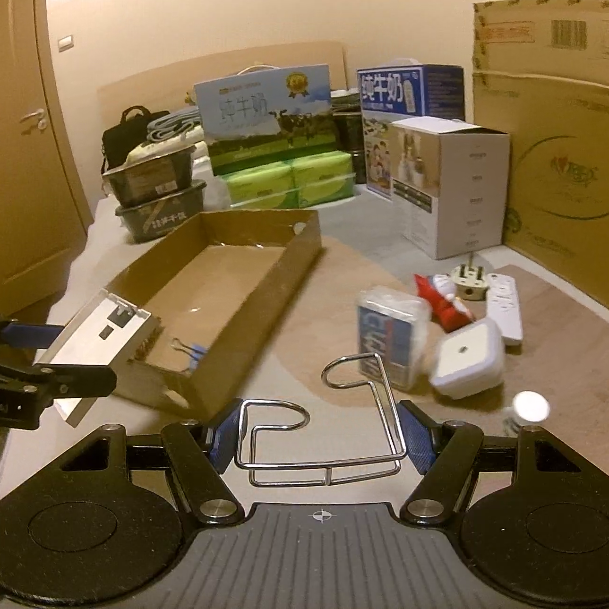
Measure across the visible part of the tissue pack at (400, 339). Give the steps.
True size ~ 5.7 cm
Endpoints: (357, 333), (426, 343)
Size in pixels = sqrt((426 - 357)**2 + (343 - 333)**2) = 70 px
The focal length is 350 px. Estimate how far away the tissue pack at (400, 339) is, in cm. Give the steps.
Distance = focal length * true size / size in pixels = 350 * 5.7 / 70 = 28.5 cm
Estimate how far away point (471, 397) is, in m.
0.288
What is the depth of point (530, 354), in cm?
31.6
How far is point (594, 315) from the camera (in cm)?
34.5
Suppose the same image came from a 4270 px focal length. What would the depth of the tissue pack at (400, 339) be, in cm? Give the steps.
Distance = focal length * true size / size in pixels = 4270 * 5.7 / 70 = 347.7 cm
